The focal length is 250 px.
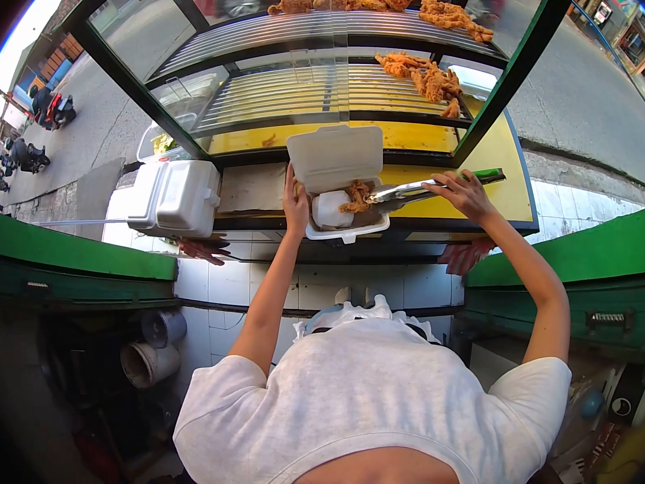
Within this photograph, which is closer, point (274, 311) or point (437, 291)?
point (274, 311)

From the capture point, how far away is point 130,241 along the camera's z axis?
62.44 inches

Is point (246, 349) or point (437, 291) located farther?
point (437, 291)

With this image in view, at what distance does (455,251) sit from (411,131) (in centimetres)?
40.9

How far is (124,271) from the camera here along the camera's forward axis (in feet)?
3.232

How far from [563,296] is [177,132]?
0.789m

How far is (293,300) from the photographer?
1.377m

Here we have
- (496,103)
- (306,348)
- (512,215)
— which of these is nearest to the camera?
(306,348)

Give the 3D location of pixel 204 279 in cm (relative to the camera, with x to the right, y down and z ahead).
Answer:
(-76.0, 24.0, 146.1)

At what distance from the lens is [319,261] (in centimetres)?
133.1

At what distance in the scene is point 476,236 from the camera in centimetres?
63.1

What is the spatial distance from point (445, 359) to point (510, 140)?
0.716 m

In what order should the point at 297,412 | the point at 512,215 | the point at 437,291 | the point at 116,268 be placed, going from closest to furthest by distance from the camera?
1. the point at 297,412
2. the point at 512,215
3. the point at 116,268
4. the point at 437,291

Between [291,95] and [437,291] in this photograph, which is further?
[437,291]

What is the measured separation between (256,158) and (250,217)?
16.3 cm

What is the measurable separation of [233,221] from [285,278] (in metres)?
0.227

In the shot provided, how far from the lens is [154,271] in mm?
1222

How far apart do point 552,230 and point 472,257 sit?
1338 mm

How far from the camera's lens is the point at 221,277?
1441mm

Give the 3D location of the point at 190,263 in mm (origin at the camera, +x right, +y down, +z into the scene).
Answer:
(-881, 148, 1492)

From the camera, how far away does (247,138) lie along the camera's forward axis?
715 millimetres

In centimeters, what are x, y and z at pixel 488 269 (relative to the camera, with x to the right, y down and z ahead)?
(89.5, 15.4, 112.6)

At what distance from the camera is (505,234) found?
361 millimetres
